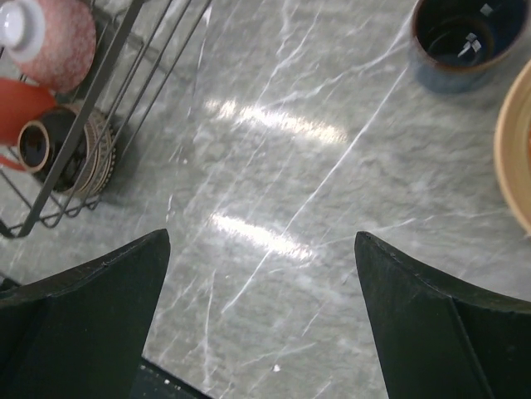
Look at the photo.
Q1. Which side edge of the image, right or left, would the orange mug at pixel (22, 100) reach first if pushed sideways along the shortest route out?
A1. left

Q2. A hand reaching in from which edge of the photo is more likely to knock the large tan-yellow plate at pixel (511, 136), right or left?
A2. right

